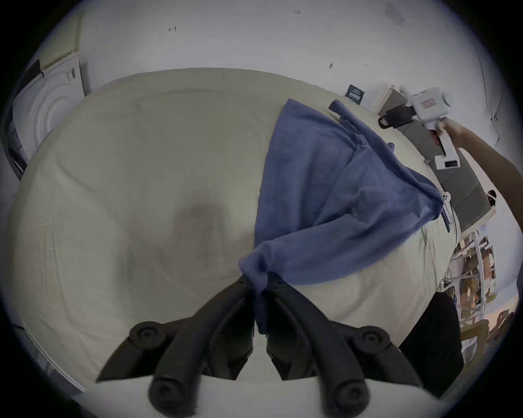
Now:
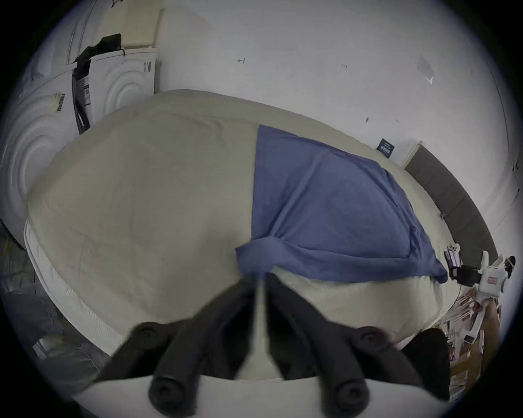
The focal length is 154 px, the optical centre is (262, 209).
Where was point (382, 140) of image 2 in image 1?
[350, 86]
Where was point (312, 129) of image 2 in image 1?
[266, 82]
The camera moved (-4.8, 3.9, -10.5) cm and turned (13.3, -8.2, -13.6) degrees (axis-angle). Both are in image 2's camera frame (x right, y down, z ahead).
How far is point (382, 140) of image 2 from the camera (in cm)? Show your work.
Same point in image 1: (350, 86)
Lens distortion: too large to triangulate
Depth ≈ 92.8 cm
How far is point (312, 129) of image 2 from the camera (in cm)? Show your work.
Same point in image 1: (266, 82)
Lens distortion: too large to triangulate
Depth ≈ 65.4 cm
